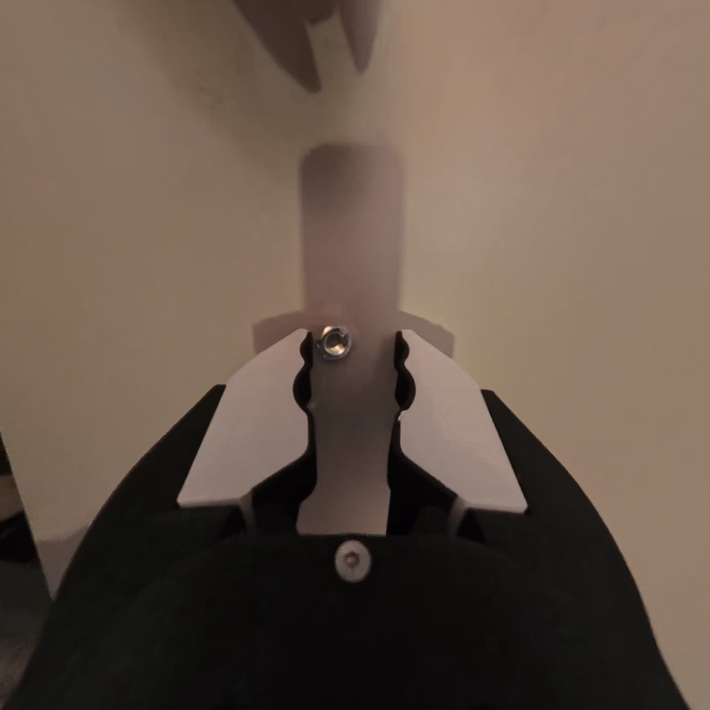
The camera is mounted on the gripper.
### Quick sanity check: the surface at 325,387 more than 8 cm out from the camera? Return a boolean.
true

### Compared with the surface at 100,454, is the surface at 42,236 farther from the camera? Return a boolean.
false

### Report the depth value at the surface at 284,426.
Around 7.9 cm.

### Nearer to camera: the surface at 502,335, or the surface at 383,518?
The surface at 502,335 is closest.

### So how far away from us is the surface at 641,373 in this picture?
Around 14.7 cm.

